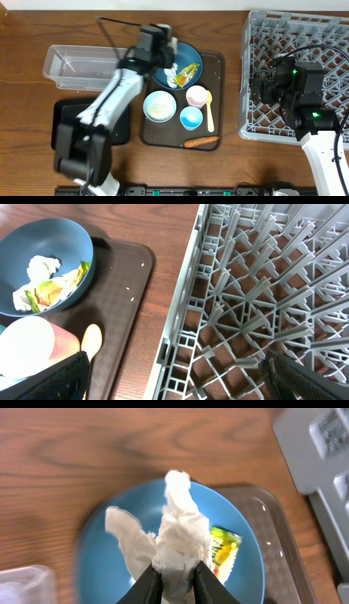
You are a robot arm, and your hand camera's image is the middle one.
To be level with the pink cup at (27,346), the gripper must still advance 10 cm.
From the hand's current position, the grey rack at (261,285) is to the right.
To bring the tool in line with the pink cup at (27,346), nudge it left.
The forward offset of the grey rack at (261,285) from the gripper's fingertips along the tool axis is 15 cm.
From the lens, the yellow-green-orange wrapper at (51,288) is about 32 cm away.
